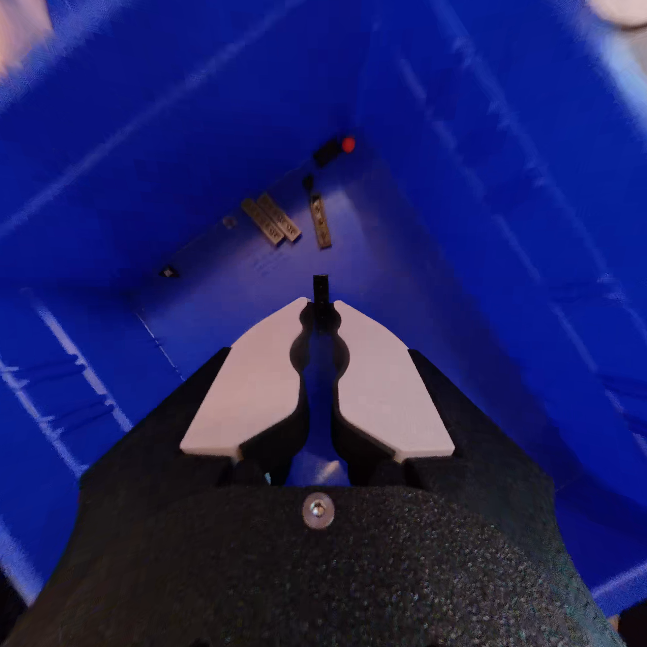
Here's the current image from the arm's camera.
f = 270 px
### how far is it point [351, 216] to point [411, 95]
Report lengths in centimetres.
6.4

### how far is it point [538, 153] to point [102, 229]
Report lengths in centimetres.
17.6

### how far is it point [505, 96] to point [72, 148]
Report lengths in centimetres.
14.4

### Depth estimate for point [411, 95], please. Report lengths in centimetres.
11.8

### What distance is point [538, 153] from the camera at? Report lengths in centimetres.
8.9

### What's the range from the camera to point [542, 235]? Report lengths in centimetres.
10.5

